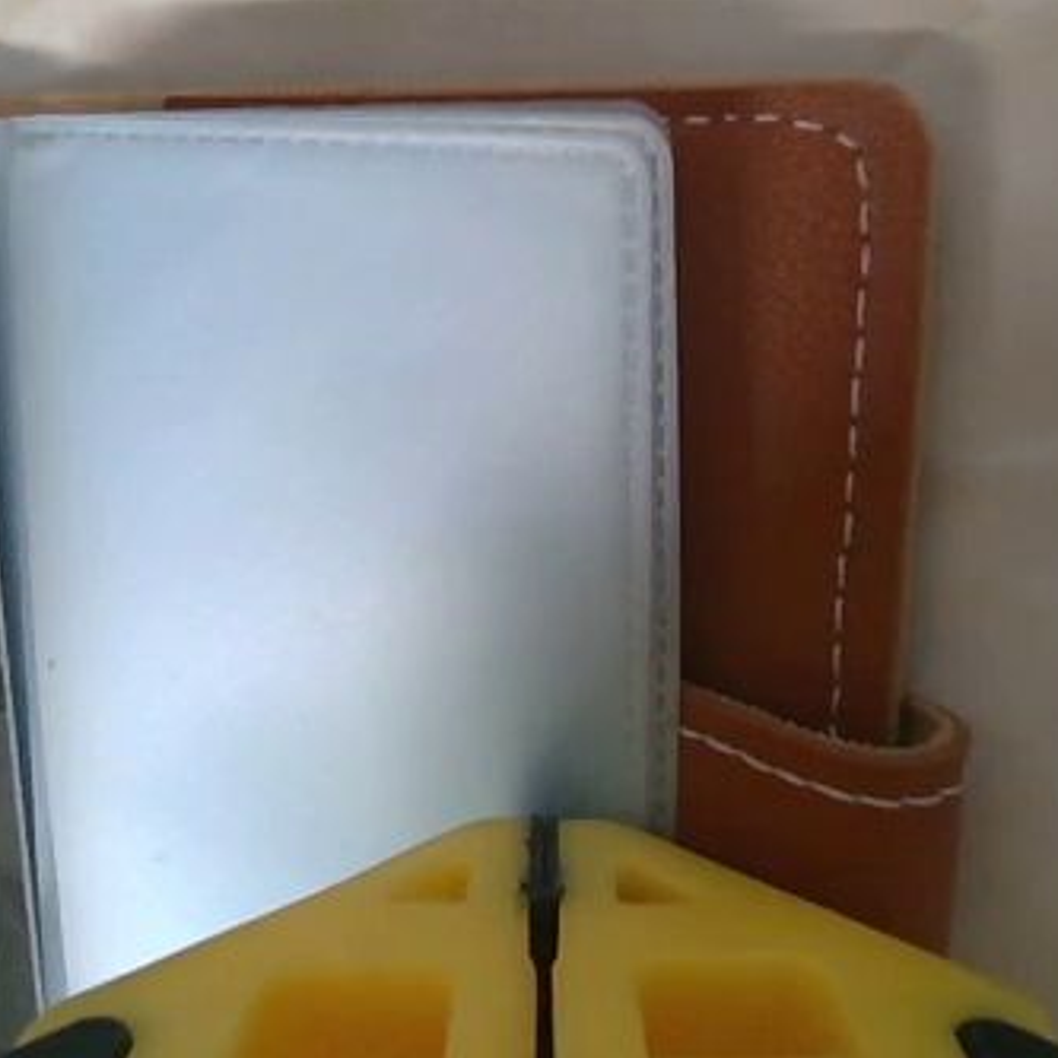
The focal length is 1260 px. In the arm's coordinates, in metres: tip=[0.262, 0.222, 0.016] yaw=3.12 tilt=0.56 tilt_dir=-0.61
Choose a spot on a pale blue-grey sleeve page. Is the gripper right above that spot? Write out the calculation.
Pale blue-grey sleeve page: pixel (322, 497)
Spot straight below the gripper: (595, 841)
Gap right in the image ≈ -0.016 m
Gap up in the image ≈ 0.030 m
Image right, in the arm's axes = (cos(yaw), sin(yaw)) = (cos(3.12), sin(3.12)) = (-1.000, 0.022)
Image up, in the arm's axes = (-sin(yaw), cos(yaw)) = (-0.022, -1.000)
Move = gap right * image right + gap up * image up = -0.016 * (-1.000, 0.022) + 0.030 * (-0.022, -1.000) = (0.015, -0.030) m
New position = tip + move = (0.262, 0.222) + (0.015, -0.030) = (0.277, 0.192) m
Length of the move = sqrt(0.015^2 + (-0.030)^2) = 0.034 m
Lined up (within 0.02 m)? 0.034 >= 0.02, so no
